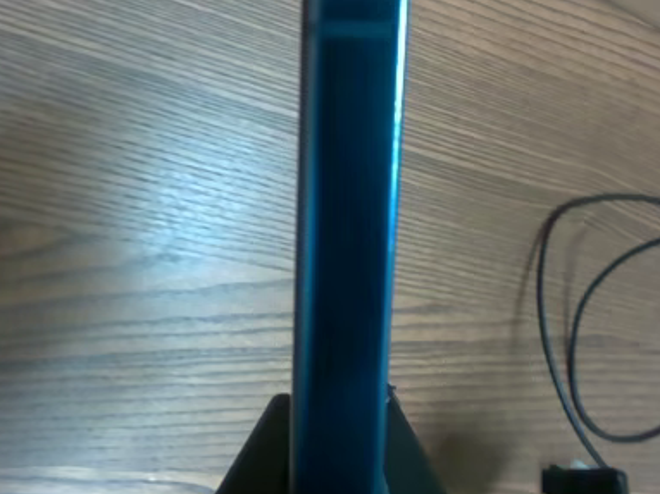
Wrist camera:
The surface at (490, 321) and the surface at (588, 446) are 13.4 centimetres apart.
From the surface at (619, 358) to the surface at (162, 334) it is 36.3 centimetres.
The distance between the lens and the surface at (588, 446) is 43.6 centimetres.
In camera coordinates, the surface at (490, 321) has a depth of 40.2 centimetres.
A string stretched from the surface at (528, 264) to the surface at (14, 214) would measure 33.4 centimetres.
